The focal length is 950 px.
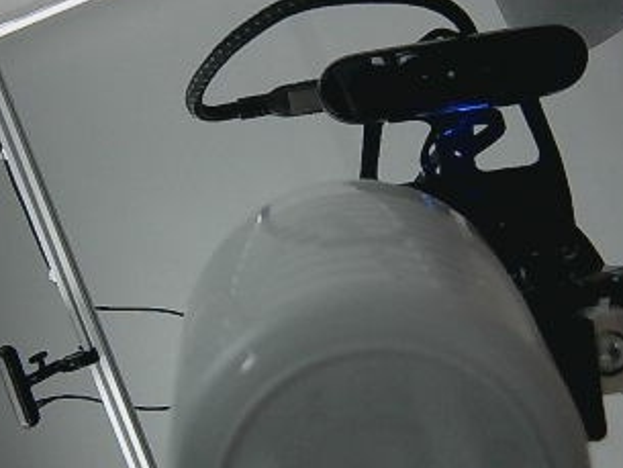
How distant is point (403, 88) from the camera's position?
0.310m

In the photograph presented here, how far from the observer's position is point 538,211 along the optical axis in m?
0.290

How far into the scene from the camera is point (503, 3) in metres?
2.144

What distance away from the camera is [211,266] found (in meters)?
0.161

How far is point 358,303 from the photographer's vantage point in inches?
4.91

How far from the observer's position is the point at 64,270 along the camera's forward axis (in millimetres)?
1372

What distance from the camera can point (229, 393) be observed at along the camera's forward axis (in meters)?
0.124

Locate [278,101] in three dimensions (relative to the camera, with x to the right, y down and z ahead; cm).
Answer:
(-1.3, -5.1, 36.5)

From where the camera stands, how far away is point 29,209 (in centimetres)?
136.1

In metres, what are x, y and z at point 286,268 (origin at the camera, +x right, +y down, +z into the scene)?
(-0.004, 0.005, 0.138)

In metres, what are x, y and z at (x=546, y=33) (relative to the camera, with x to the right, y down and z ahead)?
(0.076, -0.065, 0.306)

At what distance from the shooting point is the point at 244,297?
0.136 metres
